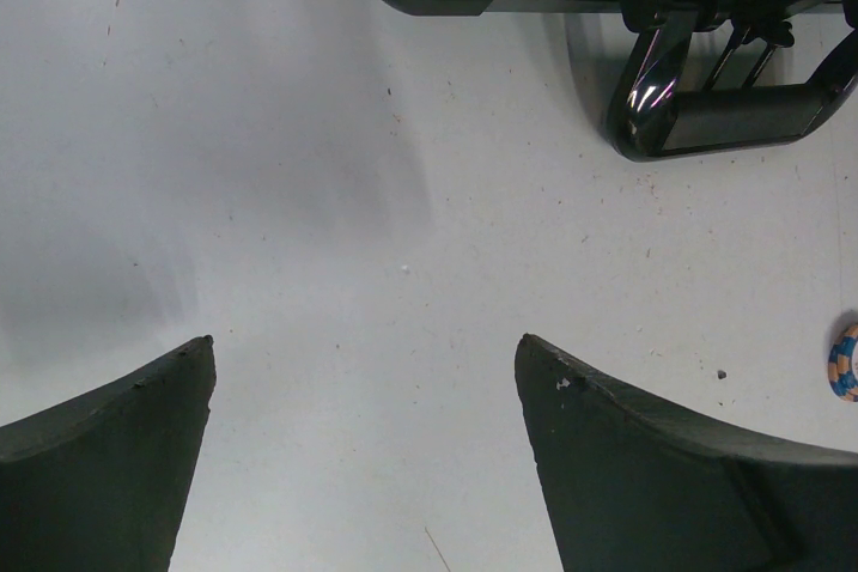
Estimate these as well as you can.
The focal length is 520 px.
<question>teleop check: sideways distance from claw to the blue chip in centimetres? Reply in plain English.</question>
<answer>The lateral offset of the blue chip from the gripper fingertips is 25.8 cm right.</answer>
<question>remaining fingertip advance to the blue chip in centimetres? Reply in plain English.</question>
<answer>The forward offset of the blue chip from the gripper's fingertips along the approach axis is 6.0 cm.</answer>
